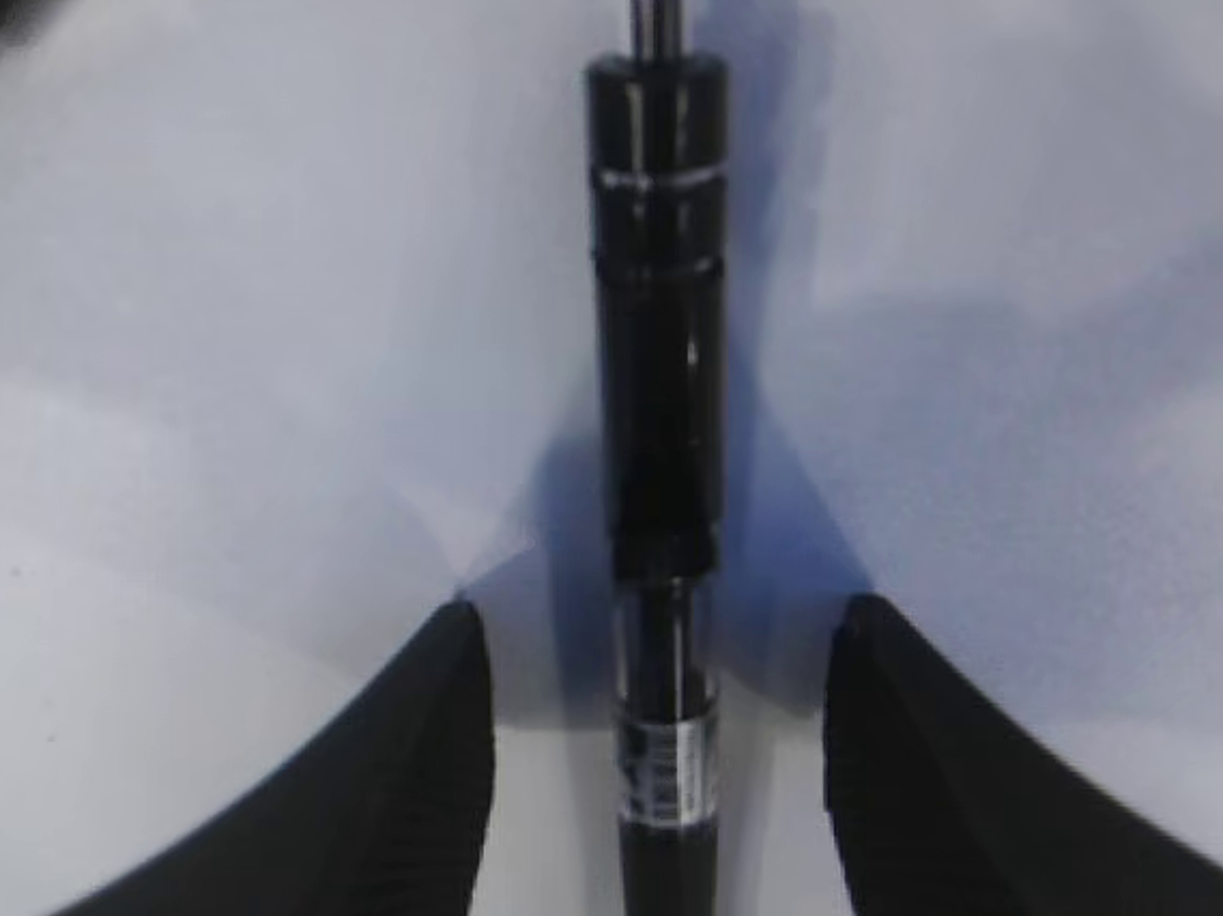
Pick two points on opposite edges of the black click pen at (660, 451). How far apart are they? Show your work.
True span ≈ 1.1 cm
Opposite edges: (607, 451), (721, 451)
Span in pixels = 721 - 607 = 114 px
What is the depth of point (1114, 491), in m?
0.110
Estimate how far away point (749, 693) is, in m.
0.123
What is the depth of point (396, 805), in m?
0.082
